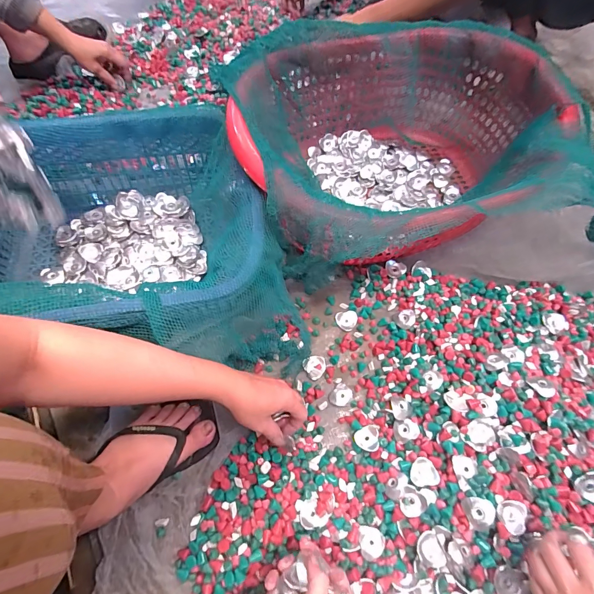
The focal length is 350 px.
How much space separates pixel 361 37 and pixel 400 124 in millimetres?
200

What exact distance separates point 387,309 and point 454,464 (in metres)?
0.250

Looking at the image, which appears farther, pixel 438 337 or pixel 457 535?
pixel 438 337

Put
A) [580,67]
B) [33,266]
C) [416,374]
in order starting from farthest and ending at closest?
[580,67] > [33,266] > [416,374]

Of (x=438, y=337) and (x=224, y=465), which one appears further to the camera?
(x=438, y=337)

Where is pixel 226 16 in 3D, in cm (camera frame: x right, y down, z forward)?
(-16.8, -66.8, 83.6)

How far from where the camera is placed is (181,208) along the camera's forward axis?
63.9 cm

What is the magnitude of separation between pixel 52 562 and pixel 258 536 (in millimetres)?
290

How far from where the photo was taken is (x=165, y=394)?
1.222ft

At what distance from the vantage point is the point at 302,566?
382 millimetres

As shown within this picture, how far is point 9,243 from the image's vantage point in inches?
23.26

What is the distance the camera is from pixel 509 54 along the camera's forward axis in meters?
0.586

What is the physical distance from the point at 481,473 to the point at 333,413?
20.7 centimetres

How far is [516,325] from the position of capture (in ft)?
1.865

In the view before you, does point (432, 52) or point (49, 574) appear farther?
point (432, 52)

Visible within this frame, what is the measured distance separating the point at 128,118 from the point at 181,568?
640mm

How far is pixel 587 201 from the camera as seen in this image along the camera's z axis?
1.503 feet

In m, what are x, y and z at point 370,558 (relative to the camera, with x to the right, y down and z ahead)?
(0.091, 0.324, 0.435)

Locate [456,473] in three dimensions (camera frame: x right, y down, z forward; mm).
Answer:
(210, 233, 463)

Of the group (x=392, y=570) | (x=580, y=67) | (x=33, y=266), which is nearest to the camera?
(x=392, y=570)

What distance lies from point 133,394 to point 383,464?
34.6cm

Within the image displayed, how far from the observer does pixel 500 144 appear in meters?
0.663

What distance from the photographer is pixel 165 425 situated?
481mm
